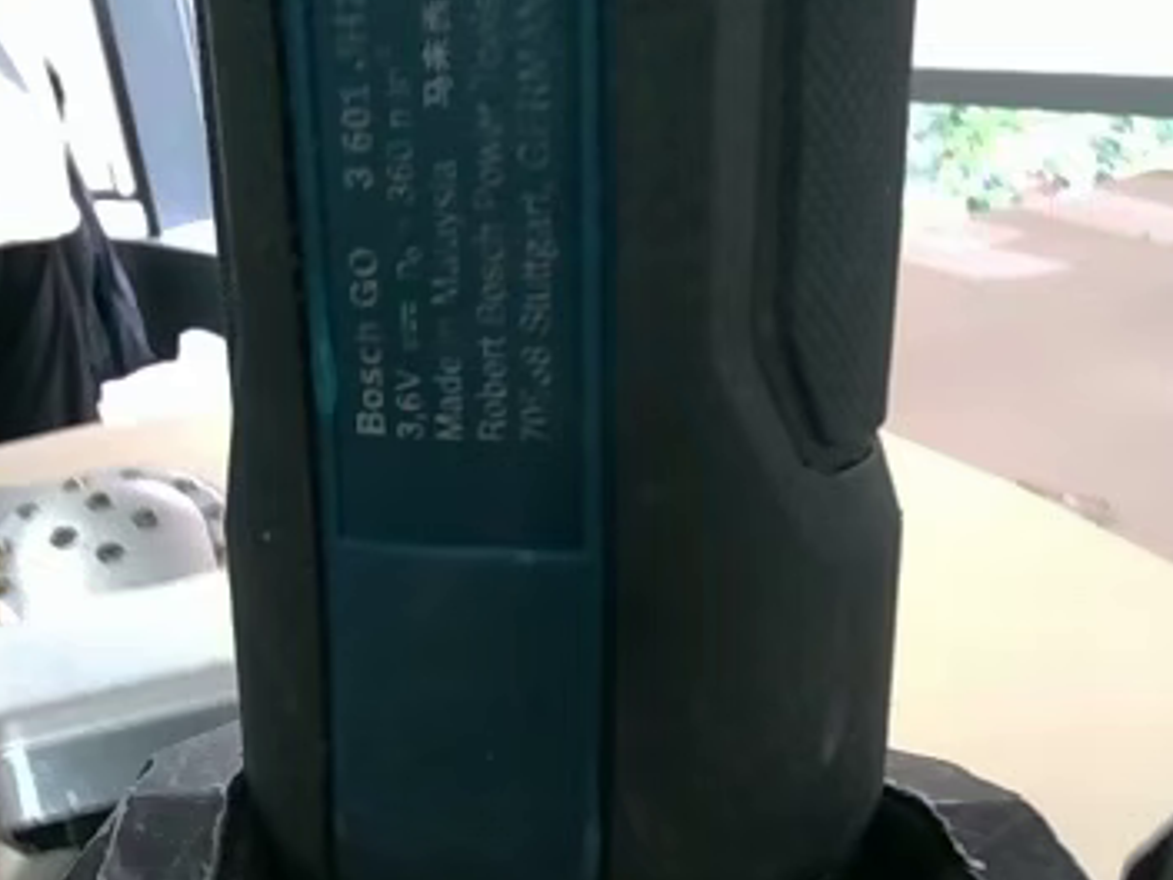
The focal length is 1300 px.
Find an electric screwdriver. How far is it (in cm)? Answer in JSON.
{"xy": [558, 95], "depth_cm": 5.7}
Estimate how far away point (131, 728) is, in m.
0.16
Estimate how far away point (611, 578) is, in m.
0.06
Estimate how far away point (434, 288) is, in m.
0.06
